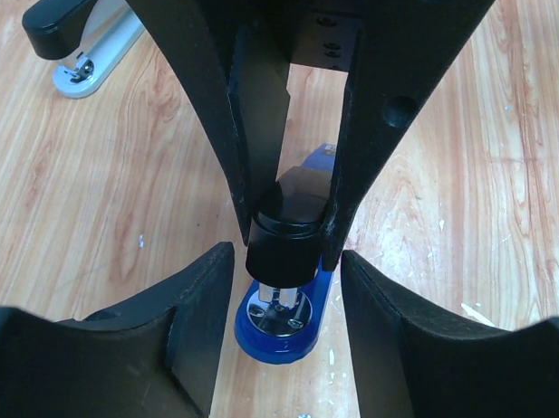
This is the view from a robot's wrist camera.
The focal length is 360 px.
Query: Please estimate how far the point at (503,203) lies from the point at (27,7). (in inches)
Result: I'd say 17.4 in.
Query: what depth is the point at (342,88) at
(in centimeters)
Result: Looks like 30.0 cm.
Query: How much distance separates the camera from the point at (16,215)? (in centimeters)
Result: Depth: 25.6 cm.
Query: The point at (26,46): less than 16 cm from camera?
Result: no
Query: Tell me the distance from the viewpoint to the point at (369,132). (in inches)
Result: That's 3.6 in.
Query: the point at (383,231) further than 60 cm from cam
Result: no
